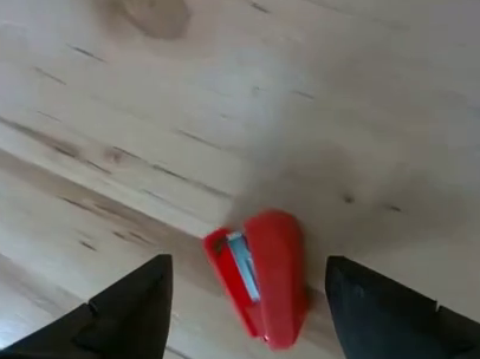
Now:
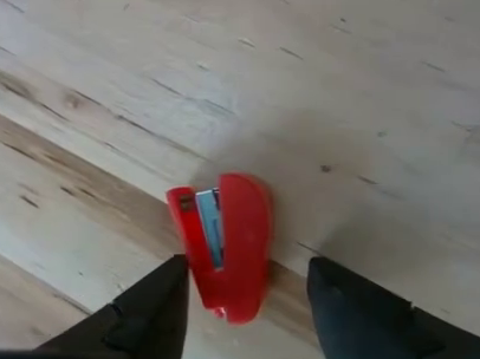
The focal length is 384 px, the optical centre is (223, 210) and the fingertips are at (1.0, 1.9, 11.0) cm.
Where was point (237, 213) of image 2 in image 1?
[267, 244]
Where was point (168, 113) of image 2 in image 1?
[199, 161]
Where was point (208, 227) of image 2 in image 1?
[244, 265]
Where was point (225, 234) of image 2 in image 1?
[256, 264]
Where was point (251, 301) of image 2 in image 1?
[290, 326]
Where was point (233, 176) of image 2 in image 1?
[262, 212]
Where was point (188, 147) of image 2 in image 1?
[219, 189]
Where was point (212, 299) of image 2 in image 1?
[255, 328]
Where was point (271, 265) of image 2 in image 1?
[308, 292]
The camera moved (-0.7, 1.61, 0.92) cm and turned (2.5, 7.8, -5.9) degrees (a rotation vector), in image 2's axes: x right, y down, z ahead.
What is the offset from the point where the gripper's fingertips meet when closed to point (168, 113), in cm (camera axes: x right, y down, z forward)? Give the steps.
Match in image 1: (199, 161)
Lens distortion: small
Without the rotation = (199, 161) rotated by (-2.5, -7.8, 5.9) degrees = (150, 172)
Parallax in y = 172 - 113 = 59 px
Pixels from centre = 172 - 210 = -38 px
Depth = (focal length · move down - pixels from centre · move ahead) / parallax = (384 · 1.61 - (-38) · 0.92) / 59 = (618.24 - (-34.96)) / 59 = 653.2 / 59 = 11.1 cm
Right of the camera = (x - centre x) · depth / focal length = (168 - 223) · 11.1 / 384 = -1.6 cm
Down from the camera = (y - centre y) · depth / focal length = (113 - 210) · 11.1 / 384 = -2.8 cm
Offset = (right, down, depth) - fingertips = (-1.6, -2.8, 11.1) - (1.0, 1.9, 11.0) = (-2.6, -4.7, 0.1) cm
Between the fingers? no
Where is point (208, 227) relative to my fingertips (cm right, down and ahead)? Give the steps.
Match in image 1: (244, 265)
Lens distortion: small
Without the rotation = (244, 265) rotated by (-2.5, -7.8, 5.9) degrees = (185, 282)
Parallax in y = 282 - 227 = 55 px
Pixels from centre = 282 - 210 = 72 px
Depth = (focal length · move down - pixels from centre · move ahead) / parallax = (384 · 1.61 - 72 · 0.92) / 55 = (618.24 - 66.24) / 55 = 552 / 55 = 10.0 cm
Right of the camera = (x - centre x) · depth / focal length = (208 - 223) · 10.0 / 384 = -0.4 cm
Down from the camera = (y - centre y) · depth / focal length = (227 - 210) · 10.0 / 384 = 0.4 cm
Offset = (right, down, depth) - fingertips = (-0.4, 0.4, 10.0) - (1.0, 1.9, 11.0) = (-1.4, -1.5, -1.0) cm
Between the fingers? maybe
